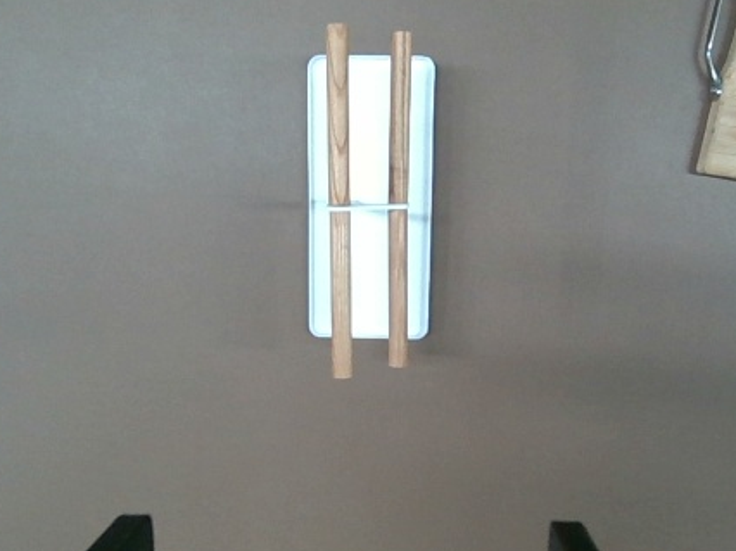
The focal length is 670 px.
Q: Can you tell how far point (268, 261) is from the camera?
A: 0.599 metres.
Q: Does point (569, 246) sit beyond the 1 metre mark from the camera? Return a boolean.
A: False
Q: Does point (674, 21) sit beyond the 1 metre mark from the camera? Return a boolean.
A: False
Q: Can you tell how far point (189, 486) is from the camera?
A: 0.633 metres.
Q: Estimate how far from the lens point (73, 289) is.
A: 0.612 metres.
